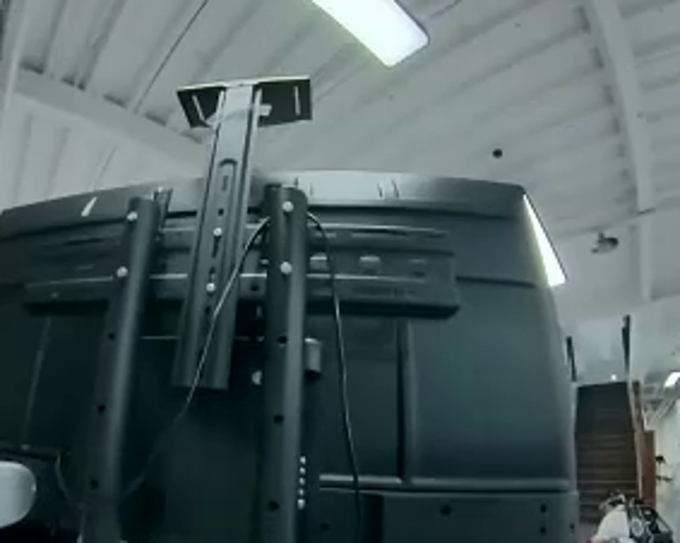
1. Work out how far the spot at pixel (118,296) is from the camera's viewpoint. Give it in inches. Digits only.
16.1
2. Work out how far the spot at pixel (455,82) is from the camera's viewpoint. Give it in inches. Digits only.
73.2
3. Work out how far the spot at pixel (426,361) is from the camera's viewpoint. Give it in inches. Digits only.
21.0
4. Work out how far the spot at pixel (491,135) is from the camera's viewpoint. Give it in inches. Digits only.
83.6
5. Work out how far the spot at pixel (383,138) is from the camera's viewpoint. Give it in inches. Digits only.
85.7
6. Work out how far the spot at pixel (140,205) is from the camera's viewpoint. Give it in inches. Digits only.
18.9
